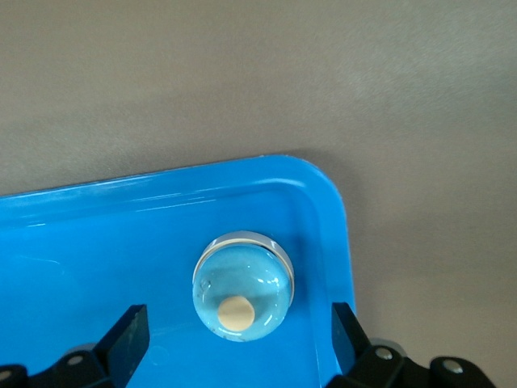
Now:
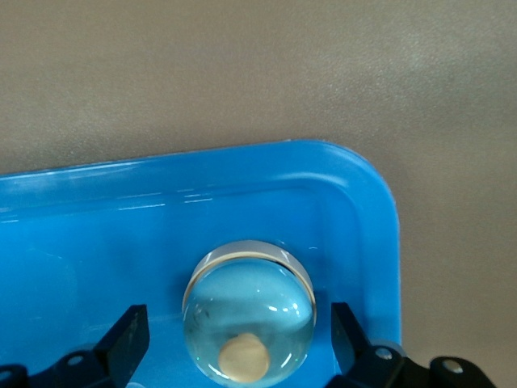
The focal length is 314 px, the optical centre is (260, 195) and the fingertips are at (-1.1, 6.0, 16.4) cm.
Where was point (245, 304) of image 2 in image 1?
[238, 276]
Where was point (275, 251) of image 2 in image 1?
[263, 239]
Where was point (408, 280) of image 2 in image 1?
[359, 258]
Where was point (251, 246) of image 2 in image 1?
[244, 234]
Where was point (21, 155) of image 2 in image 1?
[73, 172]
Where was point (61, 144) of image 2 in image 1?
[101, 163]
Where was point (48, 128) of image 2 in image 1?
[92, 152]
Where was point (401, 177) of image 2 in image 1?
[355, 179]
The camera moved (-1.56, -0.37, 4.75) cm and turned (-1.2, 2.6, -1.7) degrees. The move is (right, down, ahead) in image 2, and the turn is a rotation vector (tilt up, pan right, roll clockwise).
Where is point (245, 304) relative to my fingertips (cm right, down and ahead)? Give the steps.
Same point in image 1: (238, 276)
Lens distortion: small
Corrected for the turn = (238, 276) rotated by (1.2, -2.6, 1.7) degrees = (221, 268)
Disparity in y = 268 - 304 = -36 px
Pixels from centre = 268 - 195 = 73 px
Depth = (focal length · move down - pixels from centre · move ahead) / disparity = (314 · (-0.37) - 73 · 4.75) / (-36) = (-116.18 - 346.75) / (-36) = -462.93 / (-36) = 12.9 cm
Right of the camera = (x - centre x) · depth / focal length = (245 - 260) · 12.9 / 314 = -0.6 cm
Down from the camera = (y - centre y) · depth / focal length = (304 - 195) · 12.9 / 314 = 4.5 cm
From the fingertips = (right, down, depth) - fingertips = (-0.6, 4.5, 12.9) - (-1.1, 6.0, 16.4) = (0.5, -1.5, -3.5) cm
Between the fingers? no
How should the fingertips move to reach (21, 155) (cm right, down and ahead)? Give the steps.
Same point in image 1: (73, 172)
Lens distortion: small
Corrected for the turn = (73, 172) rotated by (1.2, -2.6, 1.7) degrees = (54, 159)
Disparity in x = 54 - 21 = 33 px
Pixels from centre = 54 - 260 = -206 px
Depth = (focal length · move right - pixels from centre · move ahead) / disparity = (314 · (-1.56) - (-206) · 4.75) / 33 = (-489.84 - (-978.5)) / 33 = 488.66 / 33 = 14.8 cm
Right of the camera = (x - centre x) · depth / focal length = (21 - 260) · 14.8 / 314 = -11.3 cm
Down from the camera = (y - centre y) · depth / focal length = (155 - 195) · 14.8 / 314 = -1.9 cm
From the fingertips = (right, down, depth) - fingertips = (-11.3, -1.9, 14.8) - (-1.1, 6.0, 16.4) = (-10.2, -7.9, -1.6) cm
Between the fingers? no
